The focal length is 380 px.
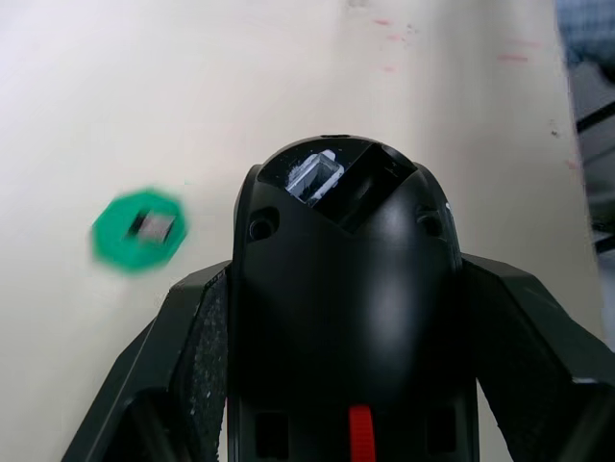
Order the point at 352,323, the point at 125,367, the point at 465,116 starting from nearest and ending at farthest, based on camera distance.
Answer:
the point at 125,367 → the point at 352,323 → the point at 465,116

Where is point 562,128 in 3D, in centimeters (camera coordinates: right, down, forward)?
(16.1, -6.6, 23.4)

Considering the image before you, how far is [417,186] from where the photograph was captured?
0.315 feet

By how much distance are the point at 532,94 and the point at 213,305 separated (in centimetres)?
26.3

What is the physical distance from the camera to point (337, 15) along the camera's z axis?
11.13 inches

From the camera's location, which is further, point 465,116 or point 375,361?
point 465,116

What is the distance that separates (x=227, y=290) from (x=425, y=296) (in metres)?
0.045

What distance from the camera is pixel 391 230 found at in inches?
3.48

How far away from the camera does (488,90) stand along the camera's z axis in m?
0.246

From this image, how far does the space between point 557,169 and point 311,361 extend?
0.693 ft

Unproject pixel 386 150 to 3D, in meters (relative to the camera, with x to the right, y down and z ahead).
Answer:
(0.021, -0.022, 0.102)

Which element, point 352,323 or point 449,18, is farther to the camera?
point 449,18

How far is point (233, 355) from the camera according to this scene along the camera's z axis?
82mm

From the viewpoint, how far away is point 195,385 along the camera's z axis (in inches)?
2.47

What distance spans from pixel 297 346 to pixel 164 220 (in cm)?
13.3

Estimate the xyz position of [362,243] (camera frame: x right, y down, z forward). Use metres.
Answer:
(0.013, 0.003, 0.086)

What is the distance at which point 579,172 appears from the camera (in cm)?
21.7

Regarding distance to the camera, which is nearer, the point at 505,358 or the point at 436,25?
the point at 505,358

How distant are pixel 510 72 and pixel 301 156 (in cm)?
23.0

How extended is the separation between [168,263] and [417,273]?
131 mm

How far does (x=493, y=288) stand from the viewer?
0.246 ft

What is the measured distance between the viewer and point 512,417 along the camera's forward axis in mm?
69

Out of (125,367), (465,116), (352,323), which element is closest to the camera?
(125,367)
